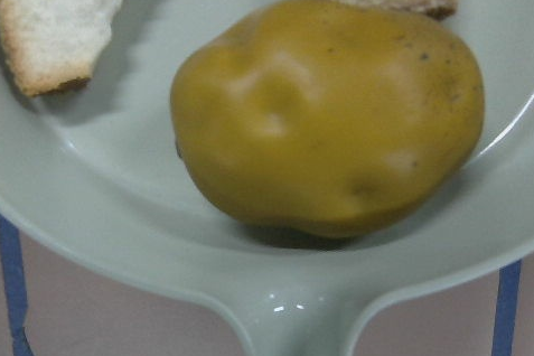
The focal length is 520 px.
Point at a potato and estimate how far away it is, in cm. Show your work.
Pixel: (328, 114)
Endpoints: (171, 94), (476, 142)
Size in the image = sqrt((476 - 171)^2 + (142 - 94)^2) = 309 px
Real size ≈ 8.5 cm
Depth = focal length * real size / size in the image = 520 * 8.5 / 309 = 14.3 cm
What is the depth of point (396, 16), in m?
0.136
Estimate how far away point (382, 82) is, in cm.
13.1
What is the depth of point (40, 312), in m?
0.254
